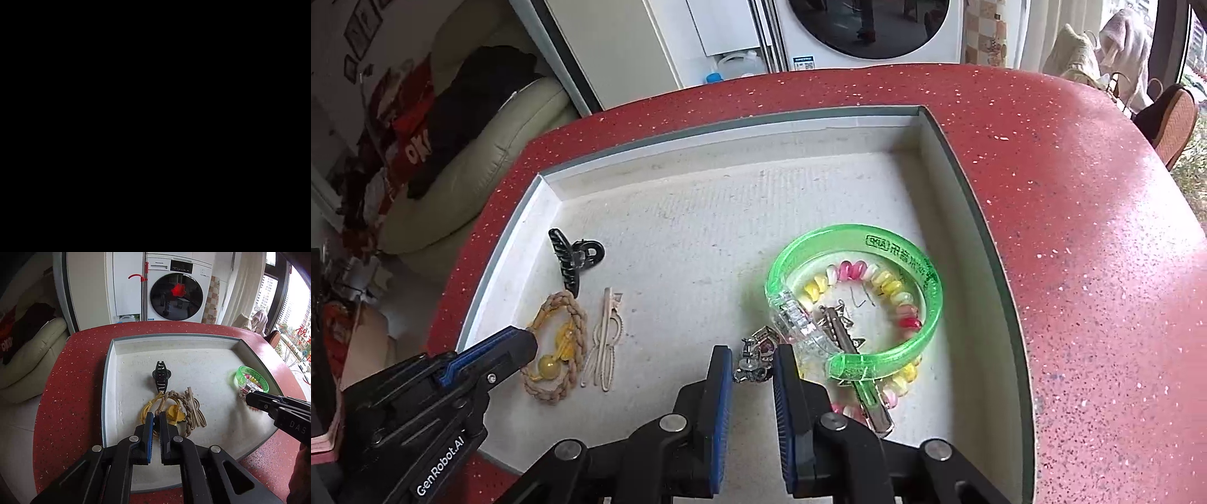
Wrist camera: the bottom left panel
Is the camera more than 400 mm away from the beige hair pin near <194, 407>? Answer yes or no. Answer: No.
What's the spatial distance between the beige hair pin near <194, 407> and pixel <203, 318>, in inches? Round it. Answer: 52 in.
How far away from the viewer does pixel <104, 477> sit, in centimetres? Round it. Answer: 5 cm.
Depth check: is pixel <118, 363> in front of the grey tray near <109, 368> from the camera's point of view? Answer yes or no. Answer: No.
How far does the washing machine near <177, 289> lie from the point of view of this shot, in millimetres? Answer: 794 mm.
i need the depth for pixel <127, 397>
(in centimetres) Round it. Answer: 16 cm.
